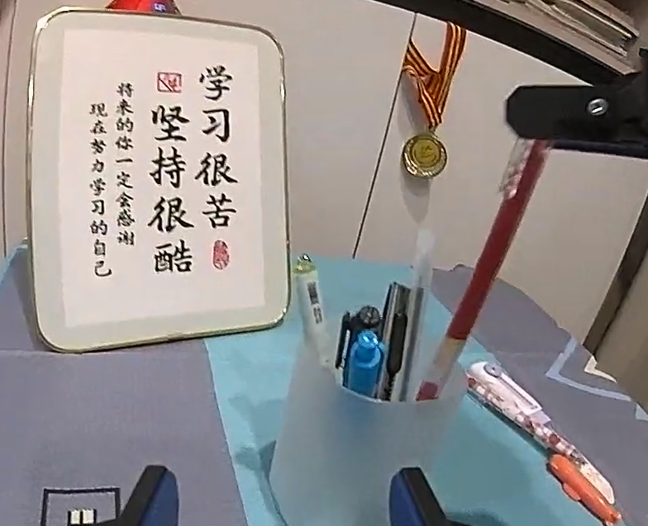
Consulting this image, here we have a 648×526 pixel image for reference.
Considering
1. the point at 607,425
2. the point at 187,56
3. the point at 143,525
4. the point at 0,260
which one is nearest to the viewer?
the point at 143,525

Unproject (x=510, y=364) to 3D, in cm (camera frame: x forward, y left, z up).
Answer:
(42.6, -16.8, -8.6)

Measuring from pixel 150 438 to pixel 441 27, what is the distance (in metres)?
0.63

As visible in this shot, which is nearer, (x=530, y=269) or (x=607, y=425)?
(x=607, y=425)

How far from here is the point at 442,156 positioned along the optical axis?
0.69m

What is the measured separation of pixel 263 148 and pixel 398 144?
36.1 cm

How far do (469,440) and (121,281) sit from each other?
0.26 meters

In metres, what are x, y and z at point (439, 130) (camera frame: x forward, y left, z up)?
(0.697, -0.164, 0.192)

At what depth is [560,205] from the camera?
2.580 feet

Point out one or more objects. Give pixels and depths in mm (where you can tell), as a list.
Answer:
- framed calligraphy board (160, 184): 332 mm
- white translucent pen cup (359, 465): 192 mm
- medal (425, 155): 692 mm
- red pen (487, 258)

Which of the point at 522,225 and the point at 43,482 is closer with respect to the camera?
the point at 43,482

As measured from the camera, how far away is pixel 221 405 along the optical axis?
0.29 meters

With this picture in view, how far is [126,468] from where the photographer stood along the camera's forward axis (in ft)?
0.75

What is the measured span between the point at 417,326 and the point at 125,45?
0.887ft

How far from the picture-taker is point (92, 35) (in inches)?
11.80

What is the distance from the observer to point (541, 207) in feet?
2.56

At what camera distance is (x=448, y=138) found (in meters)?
0.70

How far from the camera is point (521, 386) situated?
39.7cm
